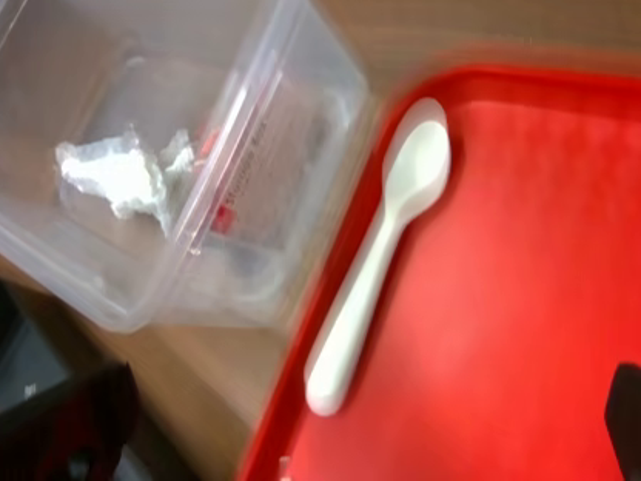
- the white plastic spoon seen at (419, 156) ahead of fingertips along the gripper's pointing direction (centimeters): 17.6
- the white plastic spoon sideways distance from gripper (centimeters; use signs: + is left): -2.6
